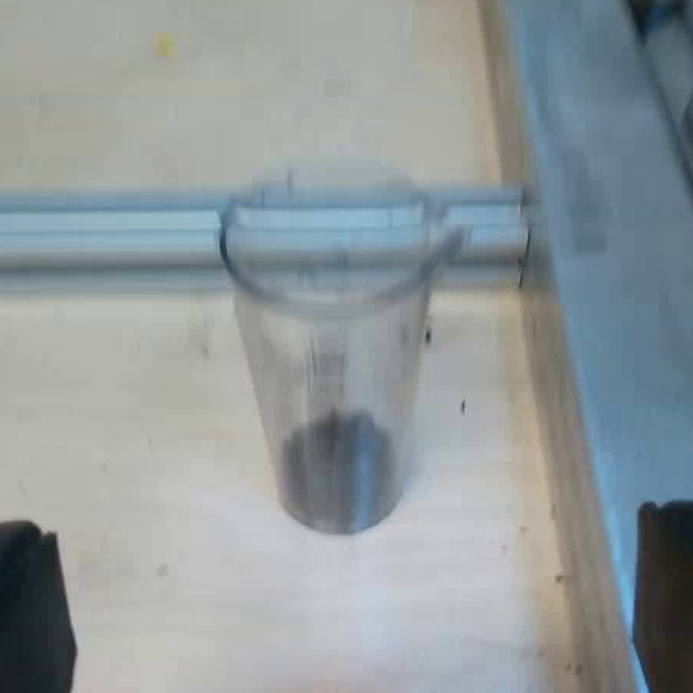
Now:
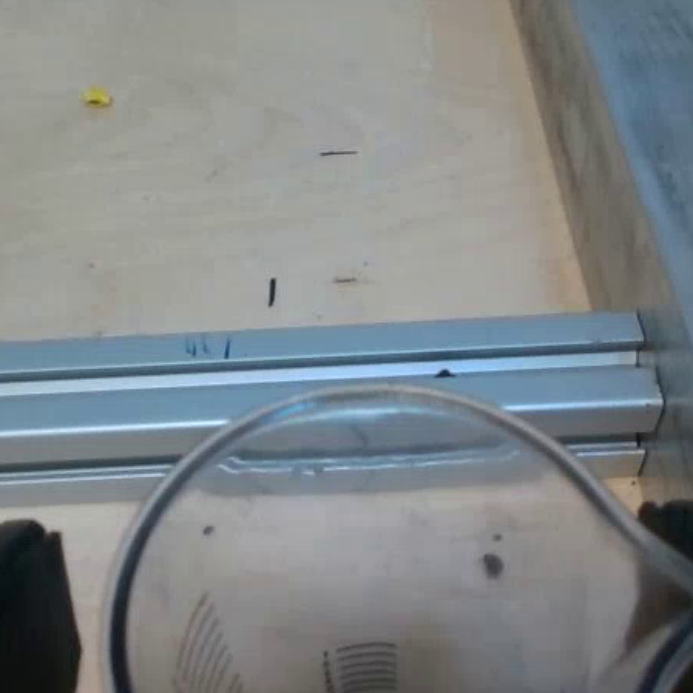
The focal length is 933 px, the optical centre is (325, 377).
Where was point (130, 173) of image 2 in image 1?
[187, 98]
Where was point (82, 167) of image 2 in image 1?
[153, 92]
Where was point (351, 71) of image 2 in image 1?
[350, 33]
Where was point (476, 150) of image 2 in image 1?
[436, 92]
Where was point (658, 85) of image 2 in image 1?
[550, 45]
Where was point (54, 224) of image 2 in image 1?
[135, 129]
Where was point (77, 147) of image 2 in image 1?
[149, 78]
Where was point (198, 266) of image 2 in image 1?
[236, 160]
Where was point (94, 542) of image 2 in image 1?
[168, 319]
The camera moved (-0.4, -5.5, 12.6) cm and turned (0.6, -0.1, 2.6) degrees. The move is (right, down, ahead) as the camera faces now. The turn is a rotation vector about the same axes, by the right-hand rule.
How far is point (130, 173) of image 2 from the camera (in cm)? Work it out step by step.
Same point in image 1: (187, 98)
Lens distortion: small
With the camera's turn undone = (187, 98) rotated by (-0.6, 0.1, -2.6) degrees = (177, 115)
Disparity in y = 115 − 173 = -58 px
Pixels from centre = 115 − 377 = -262 px
Depth = (focal length × move down − pixels from centre × move ahead) ÷ disparity = (933 × (-5.5) − (-262) × 12.6) ÷ (-58) = (-5131.5 − (-3301.2)) ÷ (-58) = -1830.3 ÷ (-58) = 31.6 cm
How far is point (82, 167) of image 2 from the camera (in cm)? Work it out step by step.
Same point in image 1: (153, 92)
Lens distortion: small
With the camera's turn undone = (153, 92) rotated by (-0.6, 0.1, -2.6) degrees = (143, 111)
Disparity in x = 143 − 82 = 61 px
Pixels from centre = 143 − 325 = -182 px
Depth = (focal length × move right − pixels from centre × move ahead) ÷ disparity = (933 × (-0.4) − (-182) × 12.6) ÷ 61 = (-373.2 − (-2293.2)) ÷ 61 = 1920 ÷ 61 = 31.5 cm
